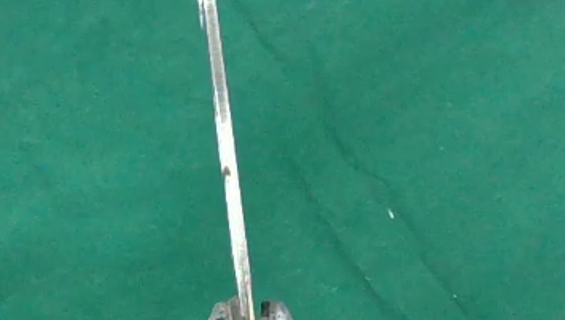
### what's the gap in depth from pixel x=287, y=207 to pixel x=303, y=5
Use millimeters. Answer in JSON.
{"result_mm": 76}

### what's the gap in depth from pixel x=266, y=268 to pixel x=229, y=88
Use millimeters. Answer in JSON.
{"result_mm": 72}

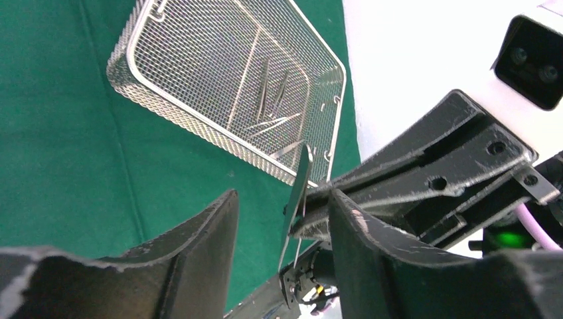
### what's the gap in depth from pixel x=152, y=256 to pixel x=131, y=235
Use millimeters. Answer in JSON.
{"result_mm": 236}

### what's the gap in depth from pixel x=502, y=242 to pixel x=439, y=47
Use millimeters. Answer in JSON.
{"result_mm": 387}

